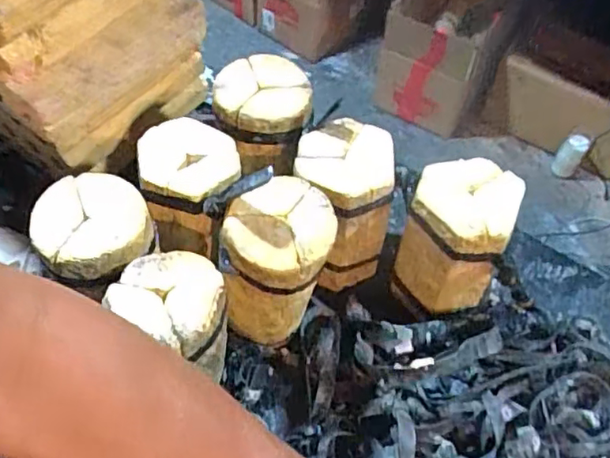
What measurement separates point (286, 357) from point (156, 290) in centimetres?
18.4

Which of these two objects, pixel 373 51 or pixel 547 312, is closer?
pixel 547 312

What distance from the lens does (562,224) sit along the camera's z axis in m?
1.621

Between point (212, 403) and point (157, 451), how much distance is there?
43 mm

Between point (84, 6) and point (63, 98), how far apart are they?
80mm

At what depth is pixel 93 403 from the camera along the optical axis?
0.284 metres

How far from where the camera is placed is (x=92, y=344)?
0.289 m

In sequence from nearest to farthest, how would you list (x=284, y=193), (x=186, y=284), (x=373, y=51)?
(x=186, y=284) → (x=284, y=193) → (x=373, y=51)

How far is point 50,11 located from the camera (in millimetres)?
496

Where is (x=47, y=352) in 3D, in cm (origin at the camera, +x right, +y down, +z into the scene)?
(-11.8, 5.7, 27.0)

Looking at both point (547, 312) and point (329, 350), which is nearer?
point (329, 350)

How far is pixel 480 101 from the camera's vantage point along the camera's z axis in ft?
5.971

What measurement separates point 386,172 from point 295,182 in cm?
8.1

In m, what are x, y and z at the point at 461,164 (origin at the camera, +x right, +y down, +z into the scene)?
(0.132, -0.054, 0.525)

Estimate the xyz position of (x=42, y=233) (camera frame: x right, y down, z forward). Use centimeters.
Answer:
(-19.9, 0.4, 44.8)

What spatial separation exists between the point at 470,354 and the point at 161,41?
0.399 m

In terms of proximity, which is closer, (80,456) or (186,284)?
(80,456)

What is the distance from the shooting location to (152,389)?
306mm

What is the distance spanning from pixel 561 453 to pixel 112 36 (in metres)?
0.526

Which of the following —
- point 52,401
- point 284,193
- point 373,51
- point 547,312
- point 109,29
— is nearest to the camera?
point 52,401

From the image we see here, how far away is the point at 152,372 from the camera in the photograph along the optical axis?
1.019 feet

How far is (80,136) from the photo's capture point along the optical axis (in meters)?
0.591

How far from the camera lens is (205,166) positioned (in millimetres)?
511
